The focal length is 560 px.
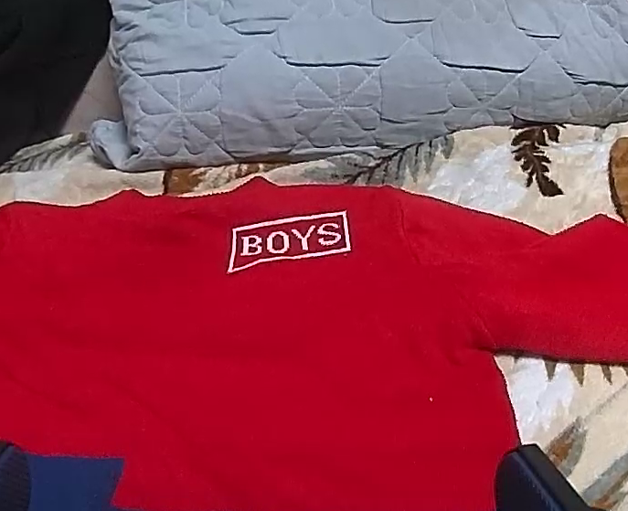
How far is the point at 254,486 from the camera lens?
26.3 centimetres

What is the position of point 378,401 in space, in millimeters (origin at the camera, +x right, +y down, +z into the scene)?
(37, 80, 303)

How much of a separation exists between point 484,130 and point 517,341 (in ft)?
0.83

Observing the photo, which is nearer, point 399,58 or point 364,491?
point 364,491

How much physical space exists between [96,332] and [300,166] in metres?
0.23

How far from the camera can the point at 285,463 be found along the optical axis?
274 mm

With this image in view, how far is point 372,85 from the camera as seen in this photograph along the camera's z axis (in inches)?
19.18

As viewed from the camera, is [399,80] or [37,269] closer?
[37,269]

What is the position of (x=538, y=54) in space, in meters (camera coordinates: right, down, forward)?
(0.225, -0.198, 0.501)

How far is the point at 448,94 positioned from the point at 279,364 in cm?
30.9

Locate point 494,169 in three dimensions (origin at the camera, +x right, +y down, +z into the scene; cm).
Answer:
(15.9, -7.5, 47.3)

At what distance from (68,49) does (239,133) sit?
0.28 m

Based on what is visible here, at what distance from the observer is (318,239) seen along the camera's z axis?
0.41 metres

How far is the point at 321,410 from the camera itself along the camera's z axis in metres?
0.30

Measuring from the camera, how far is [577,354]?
31.5 centimetres

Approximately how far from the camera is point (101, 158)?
548mm

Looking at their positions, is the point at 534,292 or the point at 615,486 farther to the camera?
the point at 534,292

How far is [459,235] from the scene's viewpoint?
1.298 feet

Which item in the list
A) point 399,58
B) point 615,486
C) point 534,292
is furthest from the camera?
point 399,58

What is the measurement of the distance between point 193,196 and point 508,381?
31.2 centimetres

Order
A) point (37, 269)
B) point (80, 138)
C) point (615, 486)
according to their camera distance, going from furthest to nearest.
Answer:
point (80, 138)
point (37, 269)
point (615, 486)

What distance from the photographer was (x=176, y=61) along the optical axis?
47.8 centimetres

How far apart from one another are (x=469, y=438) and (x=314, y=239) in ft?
0.62
